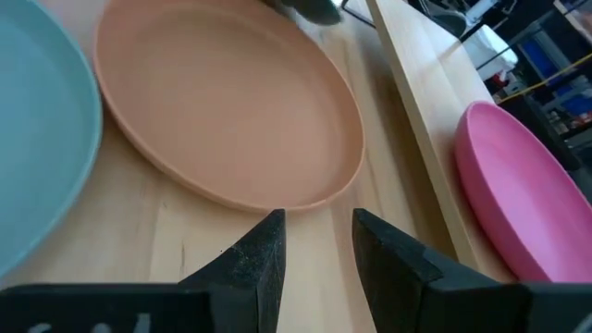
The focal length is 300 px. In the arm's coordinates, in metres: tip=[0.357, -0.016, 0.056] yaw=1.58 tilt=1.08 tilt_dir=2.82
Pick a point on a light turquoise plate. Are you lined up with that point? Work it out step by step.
Light turquoise plate: at (50, 101)
Spot straight below the gripper: (246, 270)
Gap right in the picture: about -0.111 m
Gap up in the picture: about 0.060 m
Picture right, in the arm's axes = (cos(yaw), sin(yaw)) = (cos(1.58), sin(1.58)) = (-0.009, 1.000)
Picture up, in the arm's axes = (-sin(yaw), cos(yaw)) = (-1.000, -0.009)
Move = gap right * picture right + gap up * picture up = -0.111 * (-0.009, 1.000) + 0.060 * (-1.000, -0.009) = (-0.059, -0.112) m
Target = tip + move = (0.357, -0.016) + (-0.059, -0.112) = (0.298, -0.128) m
Length of the move = sqrt((-0.059)^2 + (-0.112)^2) = 0.127 m
Lined up (within 0.02 m)? 0.127 >= 0.02, so no
